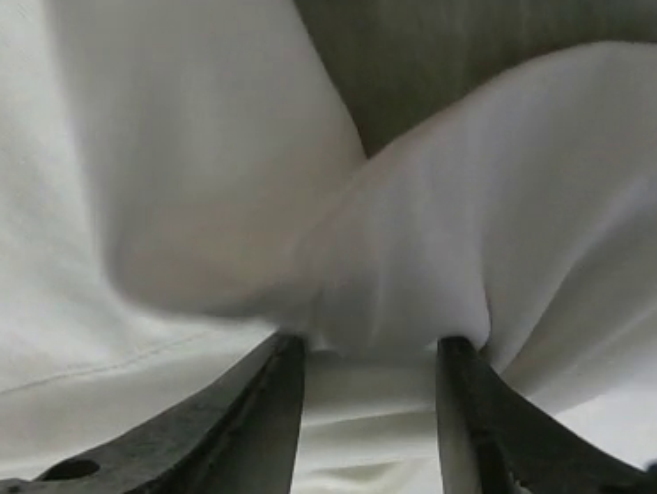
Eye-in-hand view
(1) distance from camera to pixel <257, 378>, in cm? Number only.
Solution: 11.3
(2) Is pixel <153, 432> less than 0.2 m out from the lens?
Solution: yes
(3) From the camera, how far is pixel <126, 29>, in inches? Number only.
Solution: 4.4
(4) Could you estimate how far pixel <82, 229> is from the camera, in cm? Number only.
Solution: 13.8
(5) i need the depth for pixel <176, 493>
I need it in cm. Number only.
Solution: 6.9
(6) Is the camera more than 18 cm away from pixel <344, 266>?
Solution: no
